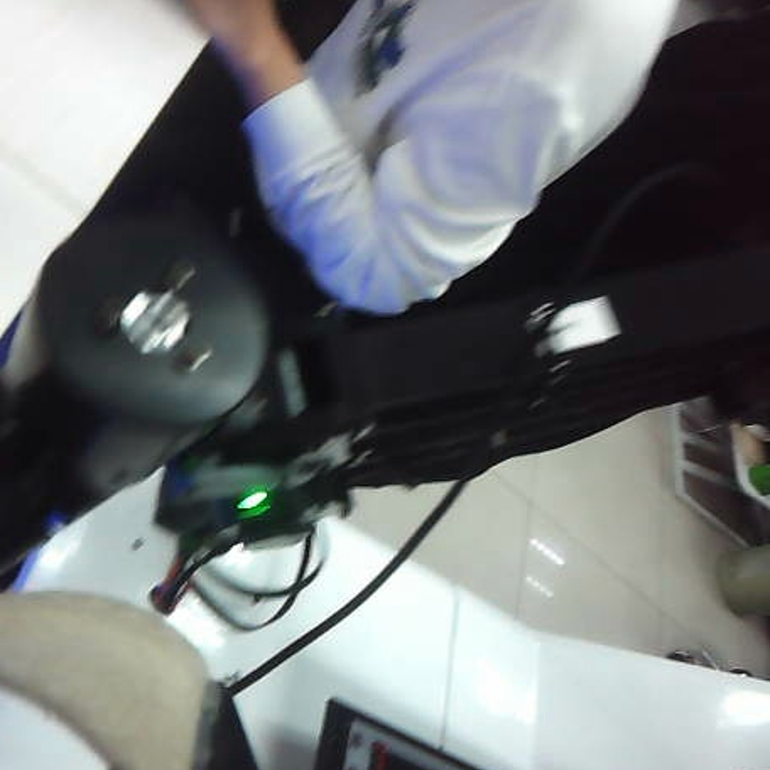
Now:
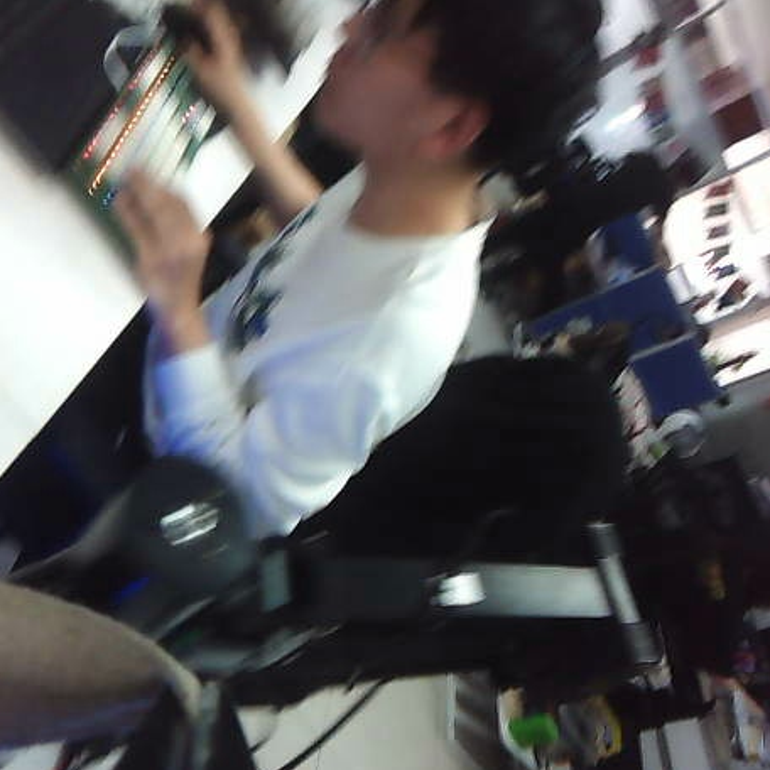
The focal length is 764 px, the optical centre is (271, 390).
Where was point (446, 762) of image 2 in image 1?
[673, 519]
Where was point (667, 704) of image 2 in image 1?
out of view
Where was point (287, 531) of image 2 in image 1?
[433, 296]
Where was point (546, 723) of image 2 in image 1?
out of view
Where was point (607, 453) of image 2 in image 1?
out of view
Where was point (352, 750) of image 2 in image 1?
[562, 515]
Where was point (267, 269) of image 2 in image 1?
out of view
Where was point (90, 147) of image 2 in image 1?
out of view
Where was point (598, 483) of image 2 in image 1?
out of view
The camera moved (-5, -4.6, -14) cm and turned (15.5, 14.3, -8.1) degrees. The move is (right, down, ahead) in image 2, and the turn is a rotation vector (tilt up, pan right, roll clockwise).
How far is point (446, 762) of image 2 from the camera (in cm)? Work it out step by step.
Same point in image 1: (673, 519)
Lens distortion: small
Corrected for the turn = (673, 519) rotated by (-15.5, -14.3, 8.1) degrees = (442, 768)
Disparity in y = 768 − 762 = 6 px, too small to triangulate
Depth ≈ 235.5 cm
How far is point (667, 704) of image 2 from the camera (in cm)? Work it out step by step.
Same point in image 1: out of view, so can't triangulate
Depth ≈ 248.3 cm
